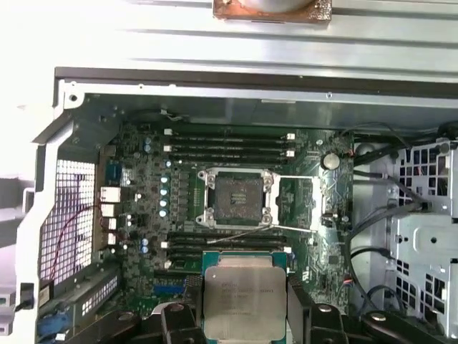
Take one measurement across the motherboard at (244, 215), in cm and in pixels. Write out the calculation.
True span ~ 28.9 cm
Edge pixels: (116, 218), (350, 214)
Apparent span = sqrt((350 - 116)**2 + (218 - 214)**2) = 234 px
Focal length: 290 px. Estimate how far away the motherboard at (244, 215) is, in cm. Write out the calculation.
Distance from the camera = focal length * true span / apparent span = 290 * 28.9 / 234 = 35.8 cm
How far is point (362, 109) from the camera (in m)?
0.232
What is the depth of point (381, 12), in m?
0.382
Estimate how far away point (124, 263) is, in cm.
35.2
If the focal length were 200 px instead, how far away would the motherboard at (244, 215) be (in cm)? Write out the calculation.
Distance from the camera = focal length * true span / apparent span = 200 * 28.9 / 234 = 24.7 cm
